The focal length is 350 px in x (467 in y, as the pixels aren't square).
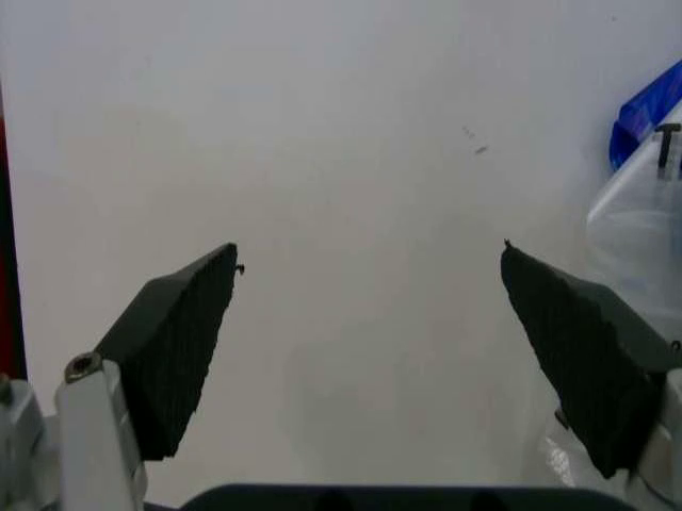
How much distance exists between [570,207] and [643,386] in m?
0.347

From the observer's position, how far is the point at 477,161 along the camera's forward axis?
1.187ft

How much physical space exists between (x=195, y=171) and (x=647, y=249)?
466 mm

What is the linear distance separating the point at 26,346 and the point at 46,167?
7.22 inches

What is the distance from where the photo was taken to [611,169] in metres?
0.351

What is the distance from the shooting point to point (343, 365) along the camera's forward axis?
16.08 inches

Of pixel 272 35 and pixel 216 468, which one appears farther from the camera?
pixel 216 468

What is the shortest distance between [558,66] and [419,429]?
33.0 centimetres

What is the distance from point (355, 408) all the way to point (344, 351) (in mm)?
56

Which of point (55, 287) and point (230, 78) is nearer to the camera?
point (230, 78)

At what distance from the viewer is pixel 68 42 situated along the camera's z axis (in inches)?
14.72

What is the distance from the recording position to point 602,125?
0.346 metres

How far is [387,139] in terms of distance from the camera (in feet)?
1.200

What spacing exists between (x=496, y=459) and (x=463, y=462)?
0.039 meters

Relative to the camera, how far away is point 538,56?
0.342 m

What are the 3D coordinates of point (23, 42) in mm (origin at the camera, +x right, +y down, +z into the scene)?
(-347, -178, 377)

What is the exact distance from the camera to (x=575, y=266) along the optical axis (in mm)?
365

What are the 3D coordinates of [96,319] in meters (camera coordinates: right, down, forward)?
(-0.305, 0.059, 0.430)

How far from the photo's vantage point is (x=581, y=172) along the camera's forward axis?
0.354 m

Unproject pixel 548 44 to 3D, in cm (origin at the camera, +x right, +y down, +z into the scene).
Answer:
(20.8, -15.9, 33.9)

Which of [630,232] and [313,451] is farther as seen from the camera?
[313,451]
